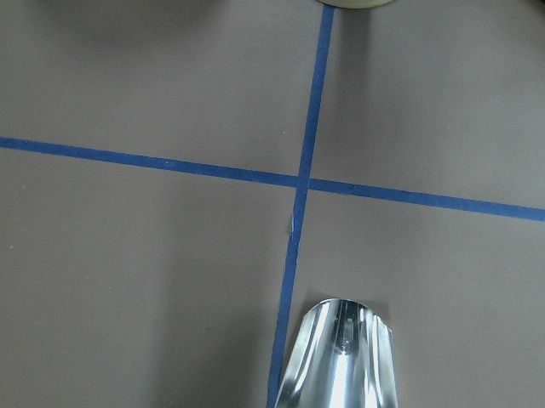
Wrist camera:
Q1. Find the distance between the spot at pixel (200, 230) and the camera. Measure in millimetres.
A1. Close to 351 mm.

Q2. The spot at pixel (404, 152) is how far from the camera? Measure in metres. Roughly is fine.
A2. About 0.34 m.

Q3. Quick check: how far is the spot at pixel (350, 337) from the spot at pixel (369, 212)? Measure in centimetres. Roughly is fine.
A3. Just about 10 cm.

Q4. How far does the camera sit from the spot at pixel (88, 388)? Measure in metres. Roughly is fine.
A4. I'd say 0.35 m.

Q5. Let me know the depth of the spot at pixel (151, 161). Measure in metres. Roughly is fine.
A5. Maybe 0.36 m.

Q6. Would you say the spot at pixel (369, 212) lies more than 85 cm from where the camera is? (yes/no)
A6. no

